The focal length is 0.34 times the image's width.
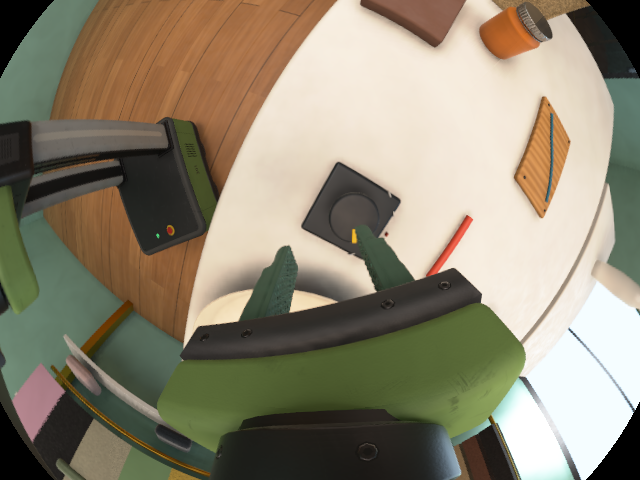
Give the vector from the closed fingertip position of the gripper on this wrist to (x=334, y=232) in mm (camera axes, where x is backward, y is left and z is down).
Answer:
(-80, -13, -16)

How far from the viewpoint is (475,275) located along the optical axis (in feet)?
1.082

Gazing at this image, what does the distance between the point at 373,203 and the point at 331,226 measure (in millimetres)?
58

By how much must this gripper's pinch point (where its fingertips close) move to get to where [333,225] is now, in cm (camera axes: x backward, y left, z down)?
(-7.6, -1.2, -2.5)

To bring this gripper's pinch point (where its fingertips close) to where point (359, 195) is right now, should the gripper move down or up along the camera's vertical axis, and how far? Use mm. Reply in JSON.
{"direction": "up", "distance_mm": 60}

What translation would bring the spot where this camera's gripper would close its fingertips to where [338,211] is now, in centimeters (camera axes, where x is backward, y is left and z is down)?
(-7.0, -1.7, -4.1)

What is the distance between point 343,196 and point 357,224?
0.039 metres

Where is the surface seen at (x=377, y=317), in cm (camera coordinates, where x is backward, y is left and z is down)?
(-6.1, -1.7, 2.4)

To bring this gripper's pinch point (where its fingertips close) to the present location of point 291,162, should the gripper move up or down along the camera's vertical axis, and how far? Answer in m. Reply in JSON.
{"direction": "up", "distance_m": 0.109}

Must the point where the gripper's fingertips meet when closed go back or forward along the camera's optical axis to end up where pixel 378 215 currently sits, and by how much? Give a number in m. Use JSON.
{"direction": "forward", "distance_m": 0.072}

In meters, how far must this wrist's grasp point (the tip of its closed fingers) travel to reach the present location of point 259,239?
0.154

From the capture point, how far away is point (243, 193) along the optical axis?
0.284m

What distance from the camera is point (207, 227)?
853 millimetres

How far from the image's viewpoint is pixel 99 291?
4.042 ft

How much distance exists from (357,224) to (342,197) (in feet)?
0.125

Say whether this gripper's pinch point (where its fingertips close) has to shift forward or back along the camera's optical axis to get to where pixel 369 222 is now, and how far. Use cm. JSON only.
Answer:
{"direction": "forward", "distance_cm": 7.4}

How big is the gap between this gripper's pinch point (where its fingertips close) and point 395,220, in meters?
0.155

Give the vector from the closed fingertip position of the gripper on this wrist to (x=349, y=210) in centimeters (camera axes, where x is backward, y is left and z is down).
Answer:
(-6.9, -3.1, -4.2)

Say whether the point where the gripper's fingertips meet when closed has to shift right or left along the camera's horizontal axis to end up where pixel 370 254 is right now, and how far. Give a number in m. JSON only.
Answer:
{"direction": "right", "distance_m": 0.025}

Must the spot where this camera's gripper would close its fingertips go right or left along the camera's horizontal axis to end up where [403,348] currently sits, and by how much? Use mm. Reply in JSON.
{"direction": "right", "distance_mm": 16}
